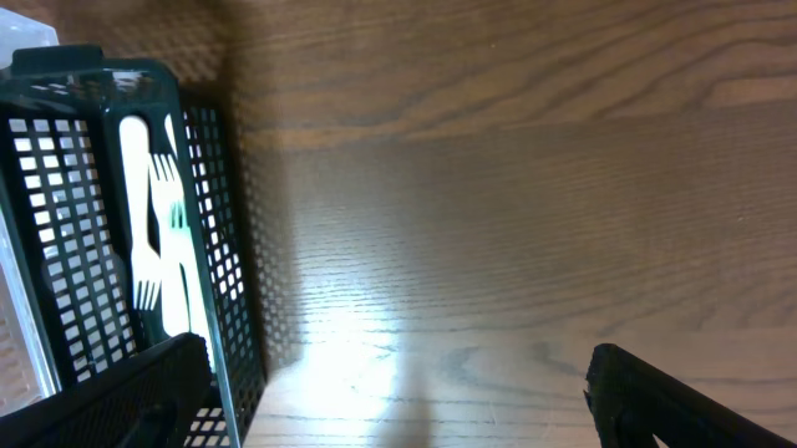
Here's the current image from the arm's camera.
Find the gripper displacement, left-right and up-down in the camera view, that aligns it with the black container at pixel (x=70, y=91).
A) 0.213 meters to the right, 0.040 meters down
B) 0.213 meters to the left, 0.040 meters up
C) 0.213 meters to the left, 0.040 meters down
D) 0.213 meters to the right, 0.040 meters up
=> B
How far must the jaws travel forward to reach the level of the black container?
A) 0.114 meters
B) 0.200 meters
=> B
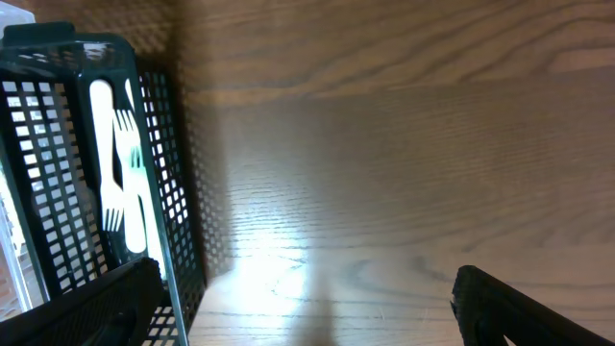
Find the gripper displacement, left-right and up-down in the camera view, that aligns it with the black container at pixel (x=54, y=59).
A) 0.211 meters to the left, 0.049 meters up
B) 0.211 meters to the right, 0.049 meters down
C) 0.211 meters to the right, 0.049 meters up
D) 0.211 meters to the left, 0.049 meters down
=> A
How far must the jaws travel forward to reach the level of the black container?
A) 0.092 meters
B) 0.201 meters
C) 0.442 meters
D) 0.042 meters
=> B
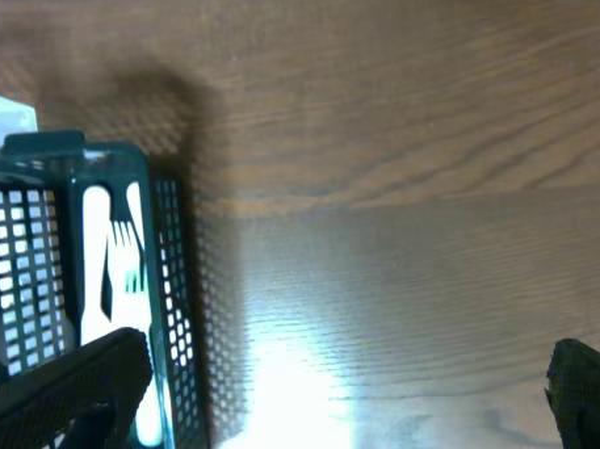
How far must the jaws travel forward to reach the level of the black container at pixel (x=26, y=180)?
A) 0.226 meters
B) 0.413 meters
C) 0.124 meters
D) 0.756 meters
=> A
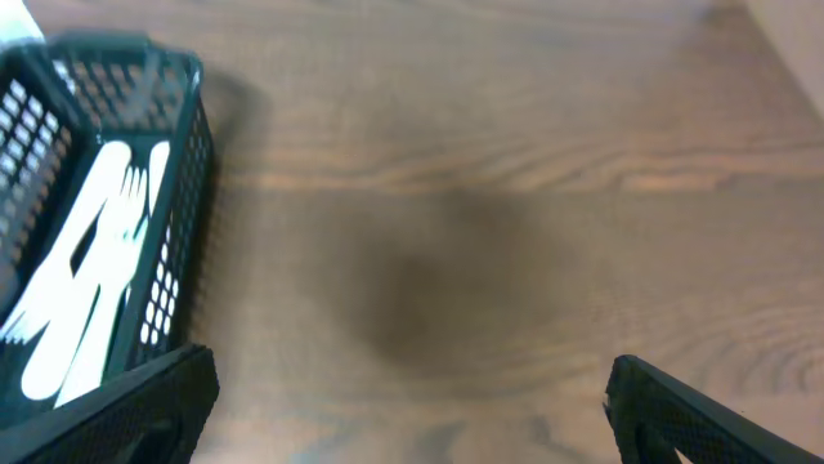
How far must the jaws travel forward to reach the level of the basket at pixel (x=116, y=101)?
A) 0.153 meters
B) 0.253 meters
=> B
